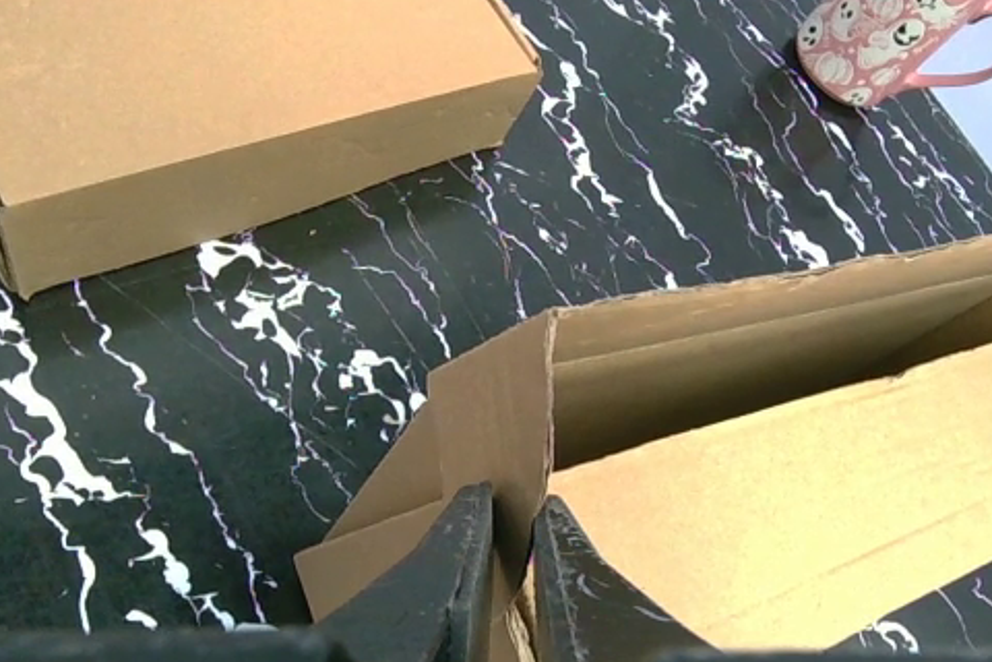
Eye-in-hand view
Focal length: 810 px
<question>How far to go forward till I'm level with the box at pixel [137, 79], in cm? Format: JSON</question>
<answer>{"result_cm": 22.0}</answer>
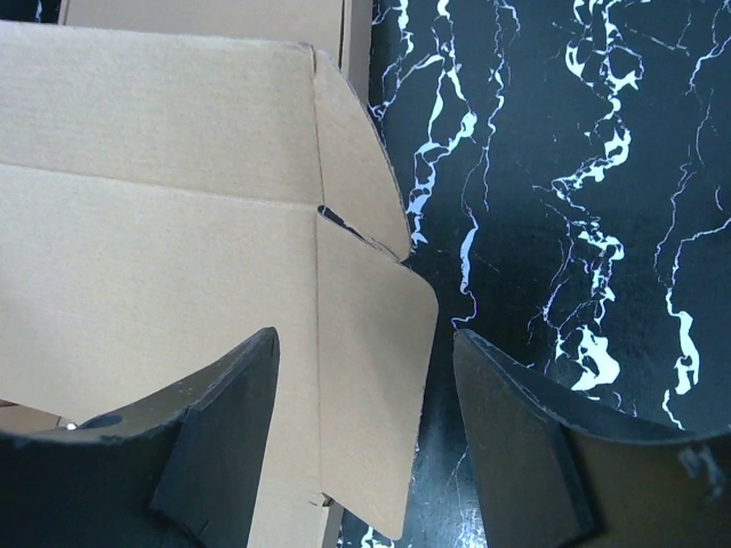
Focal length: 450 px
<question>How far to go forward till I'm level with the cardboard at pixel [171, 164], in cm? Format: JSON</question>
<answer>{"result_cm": 6.7}</answer>
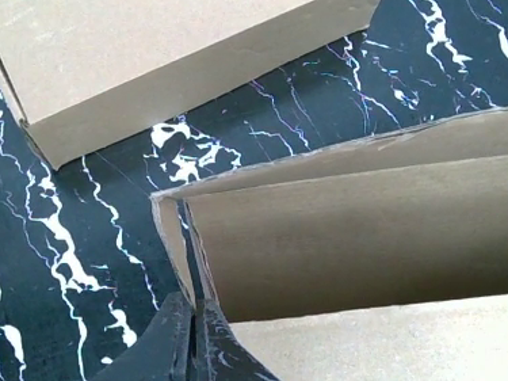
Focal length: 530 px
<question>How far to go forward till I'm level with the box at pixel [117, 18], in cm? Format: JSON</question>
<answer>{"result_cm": 24.2}</answer>
